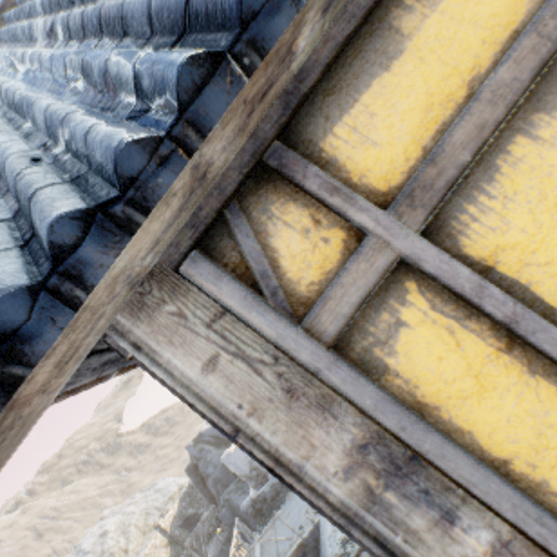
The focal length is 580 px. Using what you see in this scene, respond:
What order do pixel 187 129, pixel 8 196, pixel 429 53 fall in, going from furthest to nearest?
pixel 429 53
pixel 8 196
pixel 187 129

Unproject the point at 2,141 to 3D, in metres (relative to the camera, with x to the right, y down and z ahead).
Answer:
(-0.91, -0.45, 1.75)

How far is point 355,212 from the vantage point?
161 centimetres

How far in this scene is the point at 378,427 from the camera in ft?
5.33

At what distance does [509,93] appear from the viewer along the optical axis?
5.37ft

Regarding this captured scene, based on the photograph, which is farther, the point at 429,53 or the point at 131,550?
the point at 131,550

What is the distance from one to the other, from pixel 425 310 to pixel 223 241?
22.2 inches

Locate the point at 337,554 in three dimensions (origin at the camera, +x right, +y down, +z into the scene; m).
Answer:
(1.42, 7.57, 17.01)

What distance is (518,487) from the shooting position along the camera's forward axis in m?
1.62

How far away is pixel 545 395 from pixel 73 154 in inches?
51.9

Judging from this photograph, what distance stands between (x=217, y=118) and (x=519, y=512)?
3.97 feet

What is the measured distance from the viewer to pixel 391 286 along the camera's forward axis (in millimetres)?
1643

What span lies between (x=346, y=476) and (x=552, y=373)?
0.58 meters

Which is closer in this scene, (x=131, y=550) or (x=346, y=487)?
(x=346, y=487)

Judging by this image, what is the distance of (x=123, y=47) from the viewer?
5.00 feet

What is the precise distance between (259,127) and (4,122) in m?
1.21

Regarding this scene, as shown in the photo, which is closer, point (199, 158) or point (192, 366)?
point (199, 158)

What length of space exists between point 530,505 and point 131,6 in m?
1.62

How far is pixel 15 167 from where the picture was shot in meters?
1.43

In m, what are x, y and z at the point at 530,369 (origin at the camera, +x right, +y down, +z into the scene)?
(0.61, 0.22, 1.64)

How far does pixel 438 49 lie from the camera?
167 centimetres

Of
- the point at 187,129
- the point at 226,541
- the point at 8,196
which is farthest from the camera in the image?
the point at 226,541

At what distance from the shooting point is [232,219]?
5.40ft
